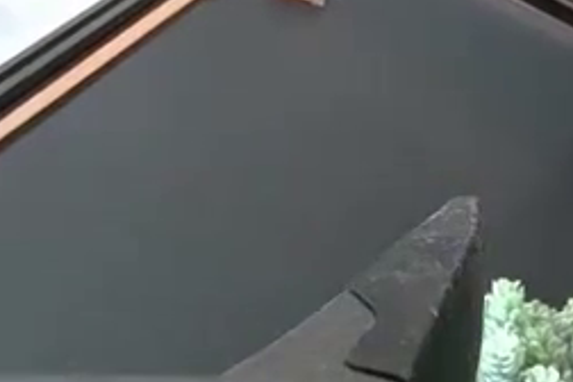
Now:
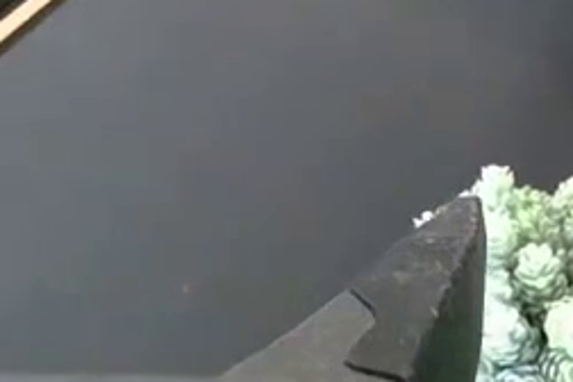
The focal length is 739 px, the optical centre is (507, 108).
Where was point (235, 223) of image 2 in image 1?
[240, 315]
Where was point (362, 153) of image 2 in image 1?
[372, 250]
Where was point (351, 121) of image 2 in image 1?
[363, 216]
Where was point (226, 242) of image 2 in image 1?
[229, 334]
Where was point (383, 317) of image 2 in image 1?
on the gripper
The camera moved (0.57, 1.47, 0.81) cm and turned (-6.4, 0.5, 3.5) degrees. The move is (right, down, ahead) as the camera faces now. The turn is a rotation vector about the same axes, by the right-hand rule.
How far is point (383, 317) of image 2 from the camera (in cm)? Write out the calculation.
Same point in image 1: it moves with the camera, so can't triangulate
Estimated depth ≈ 6.8 cm
